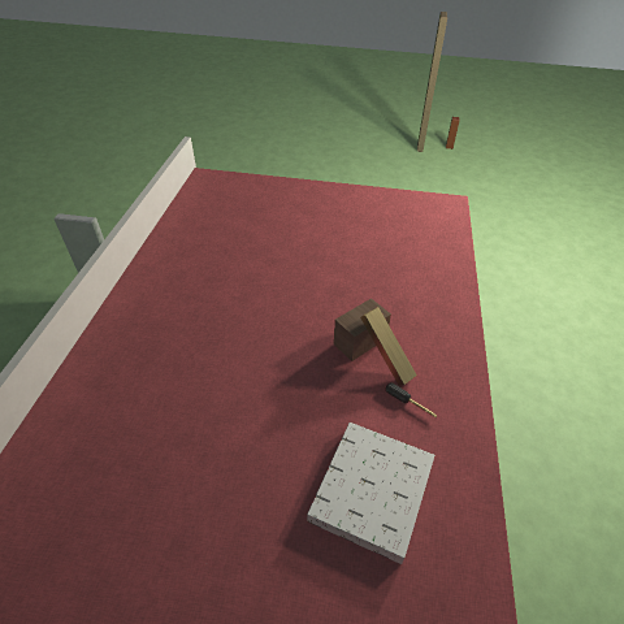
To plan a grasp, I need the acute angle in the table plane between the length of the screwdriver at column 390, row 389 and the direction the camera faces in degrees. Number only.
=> 51
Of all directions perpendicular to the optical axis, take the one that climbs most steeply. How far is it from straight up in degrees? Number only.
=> 46
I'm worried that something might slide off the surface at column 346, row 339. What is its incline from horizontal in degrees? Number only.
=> 89
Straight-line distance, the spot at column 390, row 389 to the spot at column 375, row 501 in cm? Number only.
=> 25.7
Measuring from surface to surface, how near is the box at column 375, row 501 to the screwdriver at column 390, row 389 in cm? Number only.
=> 9.6
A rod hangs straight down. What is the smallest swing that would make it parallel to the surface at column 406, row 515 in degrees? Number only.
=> 90
